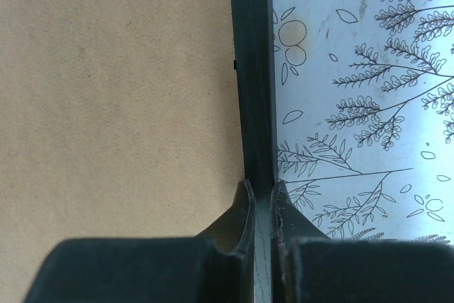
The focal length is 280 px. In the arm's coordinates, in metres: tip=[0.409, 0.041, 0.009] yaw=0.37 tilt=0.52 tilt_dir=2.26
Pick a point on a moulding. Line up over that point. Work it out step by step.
Moulding: pixel (252, 71)
Going straight down, the gripper lands at: (266, 179)
Error right in the picture: about -0.005 m
Error up in the picture: about 0.060 m
Picture right, in the arm's axes = (cos(yaw), sin(yaw)) = (cos(0.37), sin(0.37)) = (0.932, 0.362)
Picture up, in the arm's axes = (-sin(yaw), cos(yaw)) = (-0.362, 0.932)
Move = error right * picture right + error up * picture up = -0.005 * (0.932, 0.362) + 0.060 * (-0.362, 0.932) = (-0.026, 0.054) m
New position = tip + move = (0.409, 0.041) + (-0.026, 0.054) = (0.383, 0.095) m
Length of the move = sqrt((-0.026)^2 + 0.054^2) = 0.060 m
Lined up before the move (within 0.02 m)? 0.060 >= 0.02, so no
